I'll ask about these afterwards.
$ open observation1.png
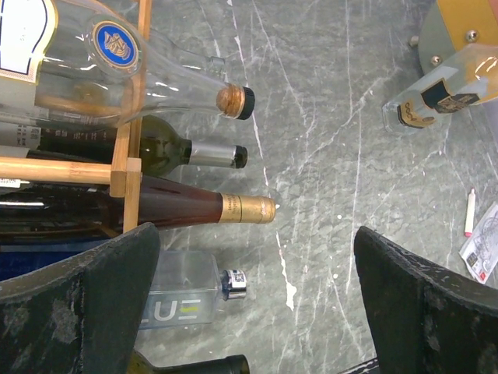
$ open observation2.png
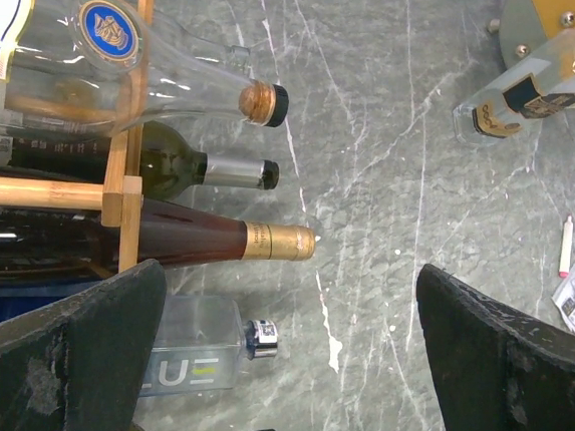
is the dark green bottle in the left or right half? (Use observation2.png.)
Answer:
left
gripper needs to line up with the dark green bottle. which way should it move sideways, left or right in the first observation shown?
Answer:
left
